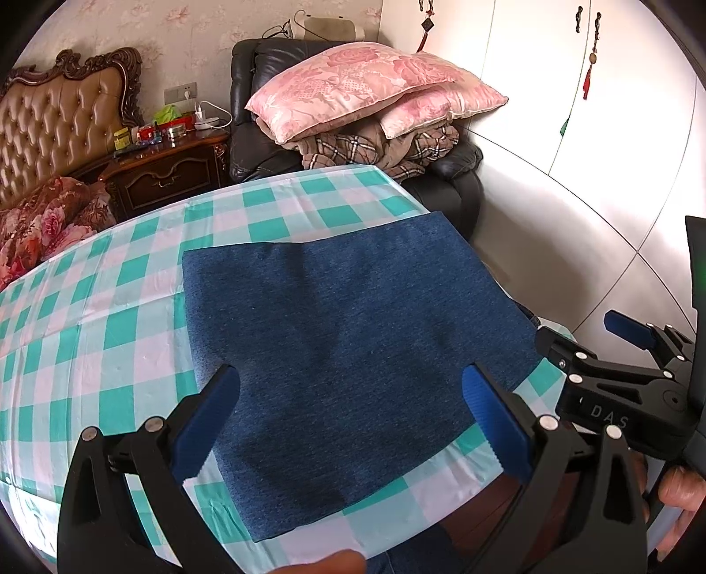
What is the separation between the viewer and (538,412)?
21.3 centimetres

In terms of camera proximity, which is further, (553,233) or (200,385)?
(553,233)

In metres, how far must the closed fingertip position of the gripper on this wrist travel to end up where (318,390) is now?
0.086

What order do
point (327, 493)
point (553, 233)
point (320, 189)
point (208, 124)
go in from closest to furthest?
1. point (327, 493)
2. point (320, 189)
3. point (553, 233)
4. point (208, 124)

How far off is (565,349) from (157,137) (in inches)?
54.13

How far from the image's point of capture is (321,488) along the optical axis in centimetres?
14.6

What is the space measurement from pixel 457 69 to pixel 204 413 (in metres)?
1.133

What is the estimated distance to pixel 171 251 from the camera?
0.342 m

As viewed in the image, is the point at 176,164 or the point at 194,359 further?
the point at 176,164

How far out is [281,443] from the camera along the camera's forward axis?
16.8 cm

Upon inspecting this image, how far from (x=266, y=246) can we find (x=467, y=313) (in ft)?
0.726

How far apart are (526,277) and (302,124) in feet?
3.063

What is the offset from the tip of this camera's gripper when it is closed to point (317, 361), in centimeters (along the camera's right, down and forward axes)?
(-2.8, 2.4, 8.9)

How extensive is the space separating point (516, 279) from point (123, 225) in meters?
1.247

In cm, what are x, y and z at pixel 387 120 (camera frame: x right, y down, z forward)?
(11.1, -52.5, 71.3)

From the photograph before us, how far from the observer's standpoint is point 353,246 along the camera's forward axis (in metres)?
0.295

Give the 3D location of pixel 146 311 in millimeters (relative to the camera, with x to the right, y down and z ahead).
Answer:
(-253, 26, 266)

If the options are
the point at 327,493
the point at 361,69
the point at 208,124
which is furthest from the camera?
the point at 208,124

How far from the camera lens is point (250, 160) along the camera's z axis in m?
0.632

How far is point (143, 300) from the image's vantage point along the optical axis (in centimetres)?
27.6

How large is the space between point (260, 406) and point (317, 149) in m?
0.670

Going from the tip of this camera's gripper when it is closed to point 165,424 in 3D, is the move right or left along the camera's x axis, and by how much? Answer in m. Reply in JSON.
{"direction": "left", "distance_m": 0.057}

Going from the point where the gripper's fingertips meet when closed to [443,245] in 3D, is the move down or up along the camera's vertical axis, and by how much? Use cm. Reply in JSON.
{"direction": "up", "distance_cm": 8.7}

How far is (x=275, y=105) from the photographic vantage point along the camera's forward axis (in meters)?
0.624

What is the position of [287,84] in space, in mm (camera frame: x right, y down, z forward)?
(-190, -624, 629)

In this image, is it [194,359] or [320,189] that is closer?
[194,359]

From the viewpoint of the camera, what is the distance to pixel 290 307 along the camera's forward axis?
9.79 inches
